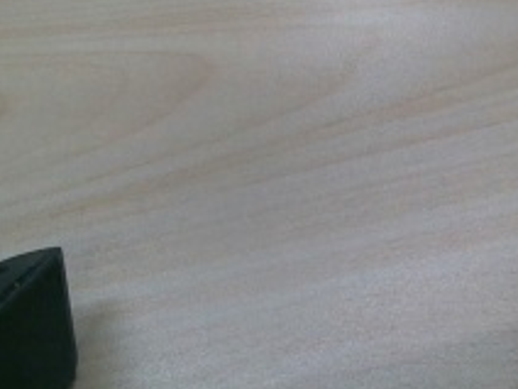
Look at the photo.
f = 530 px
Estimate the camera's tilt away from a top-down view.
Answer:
About 30 deg
